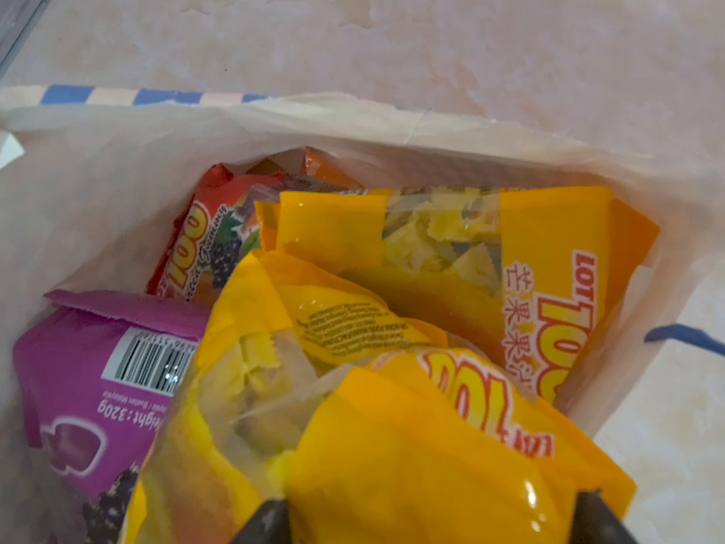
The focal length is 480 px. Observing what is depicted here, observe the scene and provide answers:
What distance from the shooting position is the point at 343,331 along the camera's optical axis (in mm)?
147

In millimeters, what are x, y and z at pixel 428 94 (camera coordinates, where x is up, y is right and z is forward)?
(140, 58, 393)

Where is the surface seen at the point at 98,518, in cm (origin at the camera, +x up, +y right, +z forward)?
(-10.2, -11.5, 23.5)

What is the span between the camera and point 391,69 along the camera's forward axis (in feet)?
1.319

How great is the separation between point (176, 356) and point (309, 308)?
0.307ft

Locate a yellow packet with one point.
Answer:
[414, 432]

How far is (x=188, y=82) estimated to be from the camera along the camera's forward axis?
44.3 centimetres

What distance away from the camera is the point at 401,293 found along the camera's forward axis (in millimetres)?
196

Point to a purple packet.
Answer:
[90, 403]

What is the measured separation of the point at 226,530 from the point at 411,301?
105mm

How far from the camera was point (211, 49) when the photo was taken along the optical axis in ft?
1.449

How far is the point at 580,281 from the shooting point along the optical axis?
0.173 meters

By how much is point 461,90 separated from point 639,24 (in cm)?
15.5

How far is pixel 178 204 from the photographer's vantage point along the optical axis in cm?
31.7

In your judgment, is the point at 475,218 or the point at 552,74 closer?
the point at 475,218

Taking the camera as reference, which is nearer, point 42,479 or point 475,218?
point 475,218

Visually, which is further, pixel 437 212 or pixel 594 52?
pixel 594 52

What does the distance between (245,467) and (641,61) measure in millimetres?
403

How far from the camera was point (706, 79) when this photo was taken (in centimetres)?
34.1
